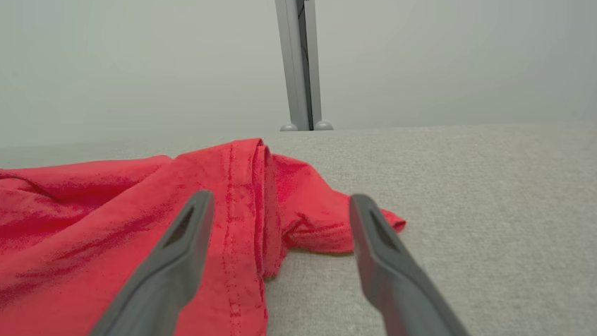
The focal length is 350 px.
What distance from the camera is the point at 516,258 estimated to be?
0.211m

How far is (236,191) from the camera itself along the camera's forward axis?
186mm

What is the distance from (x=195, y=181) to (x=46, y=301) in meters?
0.111

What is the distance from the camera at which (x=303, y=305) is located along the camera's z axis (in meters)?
0.194

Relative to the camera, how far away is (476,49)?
594 millimetres

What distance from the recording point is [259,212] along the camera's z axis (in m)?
0.182

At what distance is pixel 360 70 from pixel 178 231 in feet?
1.993

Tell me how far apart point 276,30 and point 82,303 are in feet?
1.818

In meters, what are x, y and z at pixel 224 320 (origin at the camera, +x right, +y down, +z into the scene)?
(-0.038, 0.077, 0.171)

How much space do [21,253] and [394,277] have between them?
0.718 ft

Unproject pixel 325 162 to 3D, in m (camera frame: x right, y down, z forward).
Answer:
(0.026, -0.006, 0.336)

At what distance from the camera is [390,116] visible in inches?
26.94

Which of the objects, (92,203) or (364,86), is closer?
(92,203)

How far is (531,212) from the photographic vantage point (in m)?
0.246

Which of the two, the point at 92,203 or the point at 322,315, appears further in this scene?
the point at 92,203

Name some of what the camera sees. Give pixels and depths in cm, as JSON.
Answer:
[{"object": "stitched hem", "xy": [247, 272], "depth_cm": 17.0}]

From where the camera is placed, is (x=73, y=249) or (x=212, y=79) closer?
(x=73, y=249)

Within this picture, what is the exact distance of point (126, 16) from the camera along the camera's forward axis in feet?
2.128
